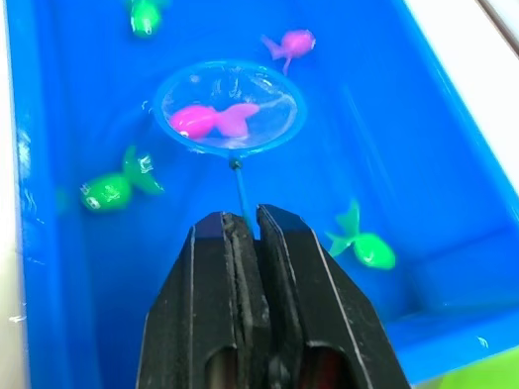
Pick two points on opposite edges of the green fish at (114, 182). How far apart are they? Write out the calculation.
Actual size ≈ 3.8 cm
Edges: (81, 196), (151, 167)
Size in the image = sqrt((151 - 81)^2 + (196 - 167)^2) = 76 px
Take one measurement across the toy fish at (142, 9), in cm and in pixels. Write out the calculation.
Actual size ≈ 2.2 cm
Edges: (129, 4), (161, 18)
Size in the image = sqrt((161 - 129)^2 + (18 - 4)^2) = 35 px
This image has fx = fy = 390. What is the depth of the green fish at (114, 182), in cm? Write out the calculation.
Depth = focal length * actual size / size in the image = 390 * 3.8 / 76 = 19.5 cm
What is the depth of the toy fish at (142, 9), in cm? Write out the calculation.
Depth = focal length * actual size / size in the image = 390 * 2.2 / 35 = 24.5 cm
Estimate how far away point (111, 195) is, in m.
0.19
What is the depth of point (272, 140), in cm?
18.0
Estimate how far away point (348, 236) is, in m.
0.21
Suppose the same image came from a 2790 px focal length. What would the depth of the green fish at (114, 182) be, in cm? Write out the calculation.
Depth = focal length * actual size / size in the image = 2790 * 3.8 / 76 = 139.5 cm
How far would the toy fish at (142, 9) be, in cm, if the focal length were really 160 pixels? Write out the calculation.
Depth = focal length * actual size / size in the image = 160 * 2.2 / 35 = 10.1 cm
